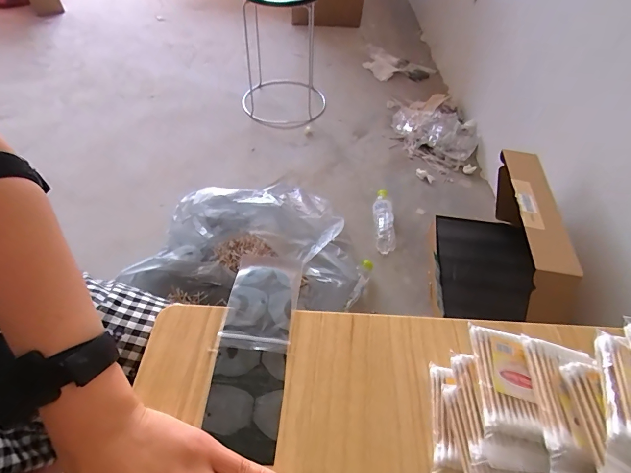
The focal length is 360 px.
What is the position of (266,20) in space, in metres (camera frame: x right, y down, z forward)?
(-0.263, -1.168, 1.949)

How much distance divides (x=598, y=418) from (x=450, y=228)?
84.6 centimetres

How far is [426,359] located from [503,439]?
0.095m

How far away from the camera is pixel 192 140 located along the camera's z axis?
1.476 meters

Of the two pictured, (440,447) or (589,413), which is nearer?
(589,413)

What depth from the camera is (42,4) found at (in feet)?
6.886

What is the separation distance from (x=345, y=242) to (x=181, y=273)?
0.437 m

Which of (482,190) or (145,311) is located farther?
(482,190)

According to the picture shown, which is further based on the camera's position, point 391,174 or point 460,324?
point 391,174

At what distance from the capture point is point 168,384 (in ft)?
1.003

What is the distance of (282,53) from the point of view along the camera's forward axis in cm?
186.6

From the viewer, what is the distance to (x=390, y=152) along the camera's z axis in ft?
4.457

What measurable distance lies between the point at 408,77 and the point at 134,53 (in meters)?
1.368

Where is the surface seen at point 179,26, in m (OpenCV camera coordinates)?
(-0.755, -1.161, 1.996)

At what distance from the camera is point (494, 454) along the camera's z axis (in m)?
0.235

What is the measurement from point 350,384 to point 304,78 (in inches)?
62.88

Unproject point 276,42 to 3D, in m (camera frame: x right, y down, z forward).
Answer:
(-0.206, -1.027, 1.914)

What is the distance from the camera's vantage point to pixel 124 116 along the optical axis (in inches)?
63.03

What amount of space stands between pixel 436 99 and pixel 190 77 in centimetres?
113.1

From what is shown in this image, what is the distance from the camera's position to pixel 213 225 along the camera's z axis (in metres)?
0.916

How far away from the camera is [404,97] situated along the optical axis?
5.193ft

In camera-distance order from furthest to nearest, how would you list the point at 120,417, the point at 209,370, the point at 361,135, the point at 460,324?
the point at 361,135 > the point at 460,324 > the point at 209,370 > the point at 120,417

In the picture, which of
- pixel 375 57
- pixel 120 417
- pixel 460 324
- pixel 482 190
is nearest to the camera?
pixel 120 417
